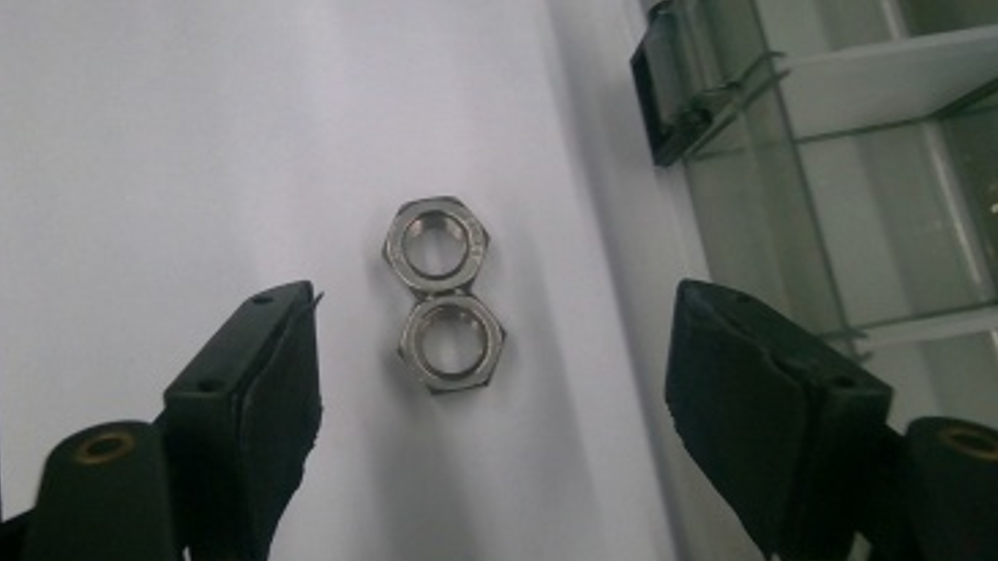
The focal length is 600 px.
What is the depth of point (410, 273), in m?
0.128
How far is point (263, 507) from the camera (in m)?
0.072
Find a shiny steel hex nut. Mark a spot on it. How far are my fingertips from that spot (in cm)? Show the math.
Where the fingertips would meet: pixel (487, 317), depth ≈ 11.2 cm
Shiny steel hex nut: pixel (456, 306), depth ≈ 12.7 cm
Ahead = object depth - fingertip depth = 12.7 - 11.2 = 1.5 cm
Right of the fingertips ≈ -0.5 cm
Down from the fingertips ≈ -0.2 cm
Straight-line distance = sqrt(ahead^2 + right^2 + down^2) = sqrt(1.5^2 + (-0.5)^2 + (-0.2)^2) = 1.6 cm
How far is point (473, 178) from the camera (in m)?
0.143
